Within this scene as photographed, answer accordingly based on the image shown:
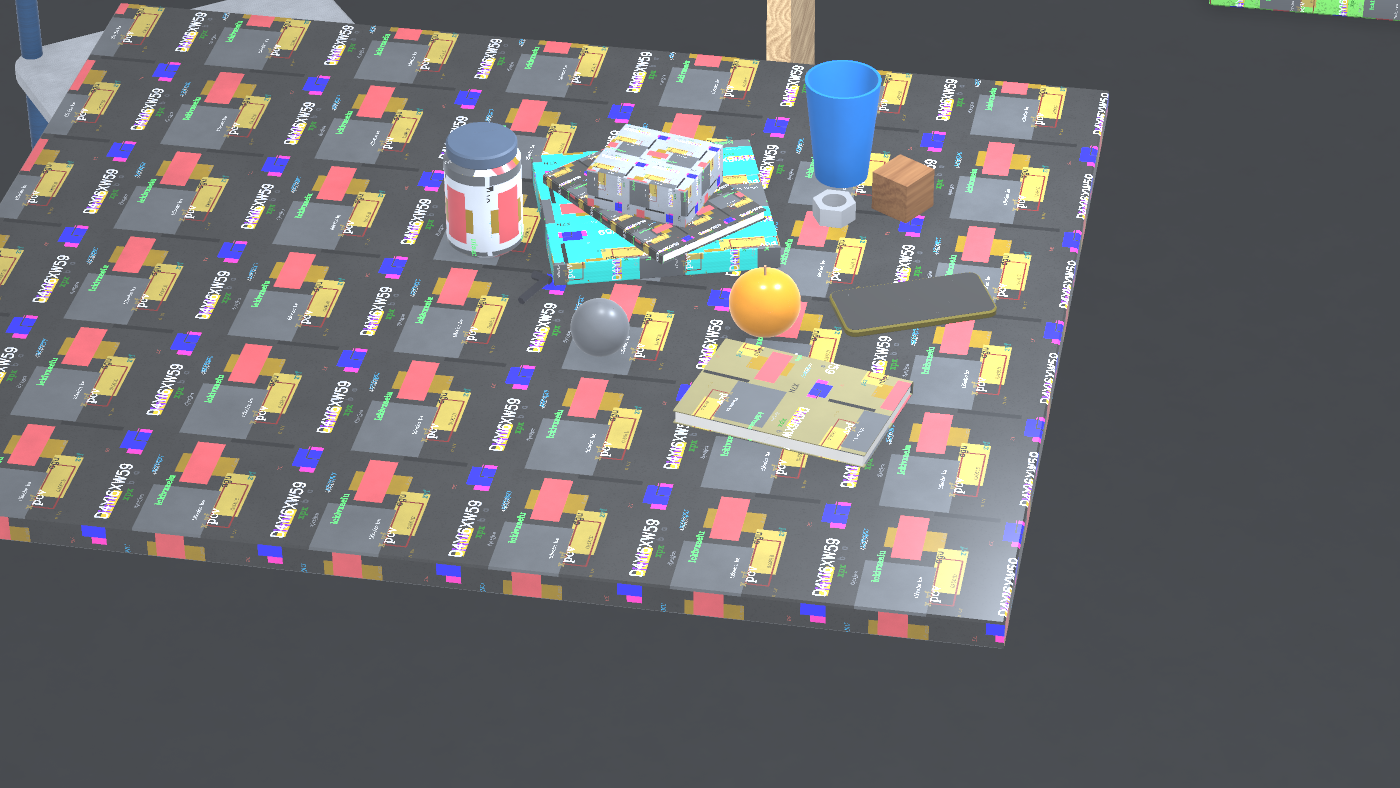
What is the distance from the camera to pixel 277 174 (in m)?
4.230

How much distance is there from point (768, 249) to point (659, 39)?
2286 mm

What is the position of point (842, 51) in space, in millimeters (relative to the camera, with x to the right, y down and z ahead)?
(218, -525, 6282)

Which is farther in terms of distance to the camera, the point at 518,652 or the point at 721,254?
the point at 518,652

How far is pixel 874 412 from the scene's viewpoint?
3.851 meters

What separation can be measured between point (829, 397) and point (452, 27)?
8.496ft

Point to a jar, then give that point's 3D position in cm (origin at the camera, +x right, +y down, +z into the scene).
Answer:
[483, 190], at (-21.4, -20.1, 404.6)

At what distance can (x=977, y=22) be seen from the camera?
20.845 ft

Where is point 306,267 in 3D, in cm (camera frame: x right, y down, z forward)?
(-39.2, -12.6, 408.6)

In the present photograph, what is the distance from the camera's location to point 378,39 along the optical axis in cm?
445.7

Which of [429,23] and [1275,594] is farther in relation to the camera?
[429,23]

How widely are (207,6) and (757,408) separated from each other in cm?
184.3

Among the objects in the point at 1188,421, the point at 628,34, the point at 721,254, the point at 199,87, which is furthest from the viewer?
the point at 628,34

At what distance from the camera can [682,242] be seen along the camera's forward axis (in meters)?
4.054

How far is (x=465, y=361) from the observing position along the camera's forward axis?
394.9 cm

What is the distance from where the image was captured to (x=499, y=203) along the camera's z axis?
4060 mm

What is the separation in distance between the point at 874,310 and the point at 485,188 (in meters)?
0.403

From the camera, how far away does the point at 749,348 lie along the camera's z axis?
3.939 meters

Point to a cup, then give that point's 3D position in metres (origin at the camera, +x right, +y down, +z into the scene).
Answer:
(842,120), at (0.144, -0.277, 4.148)
